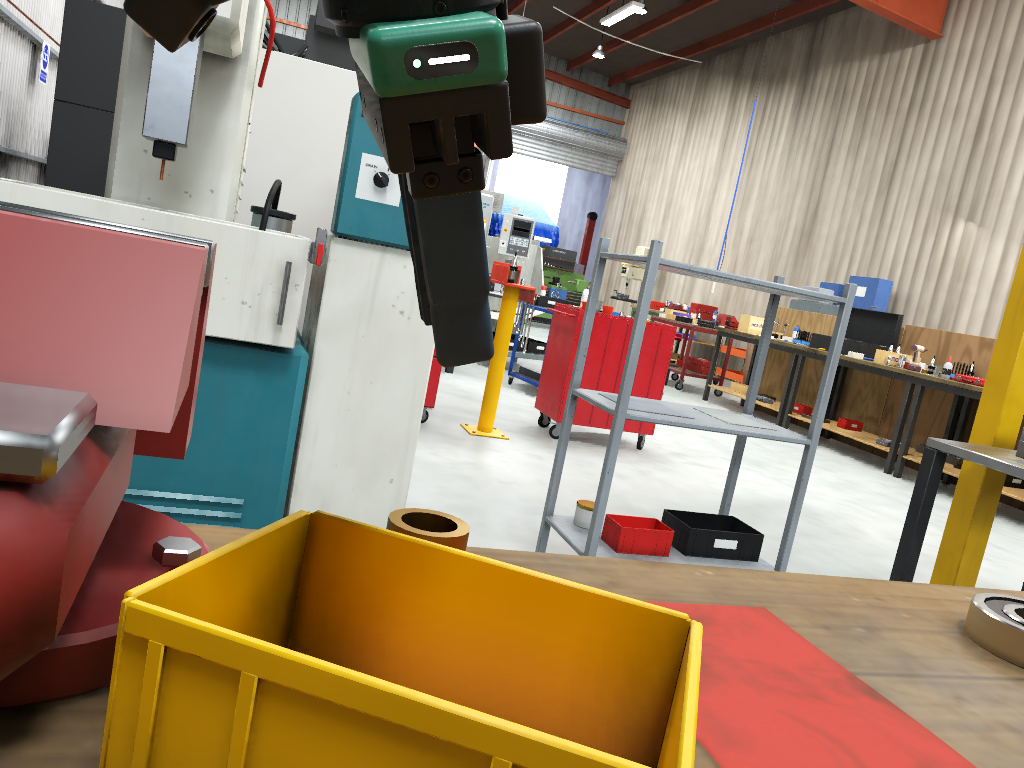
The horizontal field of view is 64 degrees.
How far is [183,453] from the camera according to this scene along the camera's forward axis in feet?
1.617

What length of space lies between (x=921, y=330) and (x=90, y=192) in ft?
22.876

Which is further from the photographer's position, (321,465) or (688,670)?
(321,465)

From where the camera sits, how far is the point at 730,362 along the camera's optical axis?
13636 mm

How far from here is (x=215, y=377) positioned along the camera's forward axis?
6.343 feet

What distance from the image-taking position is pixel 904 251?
10363 millimetres

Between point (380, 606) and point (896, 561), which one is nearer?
point (380, 606)

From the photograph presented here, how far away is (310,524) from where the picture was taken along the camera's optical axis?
327 millimetres

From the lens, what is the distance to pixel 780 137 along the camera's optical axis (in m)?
13.201

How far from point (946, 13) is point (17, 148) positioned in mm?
11453

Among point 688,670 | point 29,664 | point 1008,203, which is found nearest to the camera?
point 688,670

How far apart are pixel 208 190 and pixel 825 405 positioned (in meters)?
2.038

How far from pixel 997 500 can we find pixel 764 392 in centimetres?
652.5

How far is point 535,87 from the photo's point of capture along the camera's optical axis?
0.244 metres

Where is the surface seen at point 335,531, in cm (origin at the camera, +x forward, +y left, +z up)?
(32.5, 7.0, -5.8)

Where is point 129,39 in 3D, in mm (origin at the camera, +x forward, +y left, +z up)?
(2207, 1027, 925)

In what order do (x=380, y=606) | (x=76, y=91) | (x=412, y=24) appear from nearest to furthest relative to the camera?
(x=412, y=24), (x=380, y=606), (x=76, y=91)

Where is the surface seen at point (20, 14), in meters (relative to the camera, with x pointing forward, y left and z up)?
(9.173, 5.484, 4.123)

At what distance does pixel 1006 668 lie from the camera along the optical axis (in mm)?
501

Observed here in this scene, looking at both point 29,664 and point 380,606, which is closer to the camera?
point 29,664

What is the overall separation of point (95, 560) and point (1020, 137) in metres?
10.742

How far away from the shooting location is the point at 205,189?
7.637 ft

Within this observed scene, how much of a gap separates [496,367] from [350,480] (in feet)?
10.672
